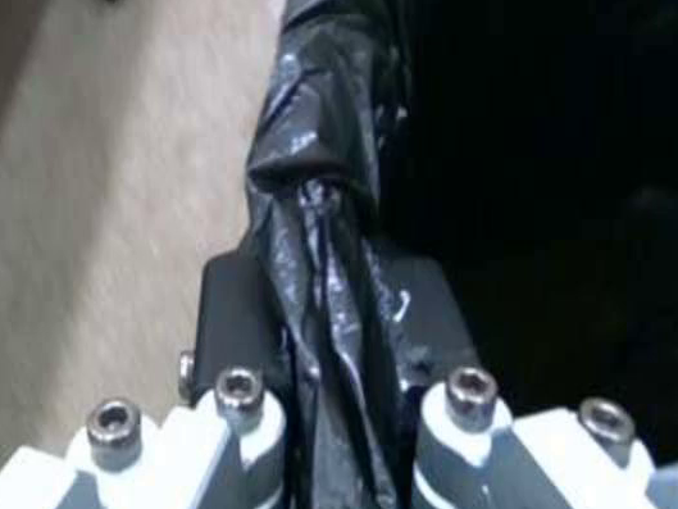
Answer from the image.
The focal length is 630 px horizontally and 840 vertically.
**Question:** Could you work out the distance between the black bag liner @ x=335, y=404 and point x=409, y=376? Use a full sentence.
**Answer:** The estimated distance from point x=409, y=376 to the black bag liner @ x=335, y=404 is 0.011m.

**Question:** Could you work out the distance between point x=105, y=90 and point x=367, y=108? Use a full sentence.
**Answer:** The estimated distance from point x=367, y=108 to point x=105, y=90 is 0.636m.

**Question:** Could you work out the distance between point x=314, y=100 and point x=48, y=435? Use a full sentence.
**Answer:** The estimated distance from point x=48, y=435 to point x=314, y=100 is 0.452m.

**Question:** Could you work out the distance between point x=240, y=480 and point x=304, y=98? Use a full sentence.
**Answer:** The estimated distance from point x=304, y=98 to point x=240, y=480 is 0.055m.

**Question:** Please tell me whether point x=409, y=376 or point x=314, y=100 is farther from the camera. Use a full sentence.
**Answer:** When point x=409, y=376 and point x=314, y=100 are compared by camera distance, the farther is point x=314, y=100.

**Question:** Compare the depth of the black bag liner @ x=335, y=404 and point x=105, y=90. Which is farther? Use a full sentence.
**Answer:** Between the black bag liner @ x=335, y=404 and point x=105, y=90, the one lying at greater depth is point x=105, y=90.

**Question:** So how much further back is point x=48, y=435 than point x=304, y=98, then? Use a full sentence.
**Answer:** Along the depth axis, point x=48, y=435 lies beyond point x=304, y=98 by 0.366m.

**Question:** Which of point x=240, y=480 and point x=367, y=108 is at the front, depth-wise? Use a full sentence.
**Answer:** Of point x=240, y=480 and point x=367, y=108, the camera is closer to point x=240, y=480.

